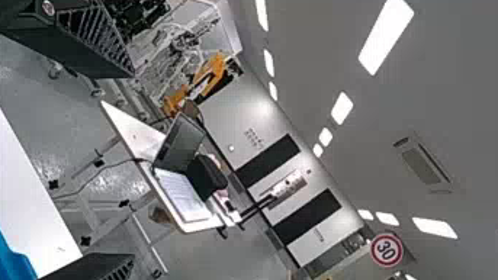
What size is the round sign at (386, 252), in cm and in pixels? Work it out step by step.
True size ≈ 47.2 cm
Opposite edges: (386, 234), (386, 267)
Size in the image = 267 - 234 = 33 px
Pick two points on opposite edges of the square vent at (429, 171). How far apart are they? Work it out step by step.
True size ≈ 88.9 cm
Opposite edges: (401, 137), (448, 194)
Size in the image = √((448 - 401)² + (194 - 137)²) = 74 px
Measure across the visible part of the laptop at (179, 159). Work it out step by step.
True size ≈ 38.8 cm
Opposite edges: (175, 120), (186, 222)
Size in the image = √((186 - 175)² + (222 - 120)²) = 103 px
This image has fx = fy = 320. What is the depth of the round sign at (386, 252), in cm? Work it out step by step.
Distance from the camera = focal length × true size / size in the image = 320 × 47.2 / 33 = 457.7 cm
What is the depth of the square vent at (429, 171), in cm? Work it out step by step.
Distance from the camera = focal length × true size / size in the image = 320 × 88.9 / 74 = 384.4 cm
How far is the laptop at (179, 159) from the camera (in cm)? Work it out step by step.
Distance from the camera = focal length × true size / size in the image = 320 × 38.8 / 103 = 120.5 cm
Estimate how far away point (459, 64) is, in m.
2.461
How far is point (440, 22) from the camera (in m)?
2.372
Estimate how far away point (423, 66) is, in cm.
285.1
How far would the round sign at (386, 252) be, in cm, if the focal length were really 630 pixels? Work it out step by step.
Distance from the camera = focal length × true size / size in the image = 630 × 47.2 / 33 = 901.1 cm
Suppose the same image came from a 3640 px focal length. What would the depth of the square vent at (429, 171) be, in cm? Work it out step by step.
Distance from the camera = focal length × true size / size in the image = 3640 × 88.9 / 74 = 4372.9 cm
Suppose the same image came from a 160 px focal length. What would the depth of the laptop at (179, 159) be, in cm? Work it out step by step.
Distance from the camera = focal length × true size / size in the image = 160 × 38.8 / 103 = 60.3 cm
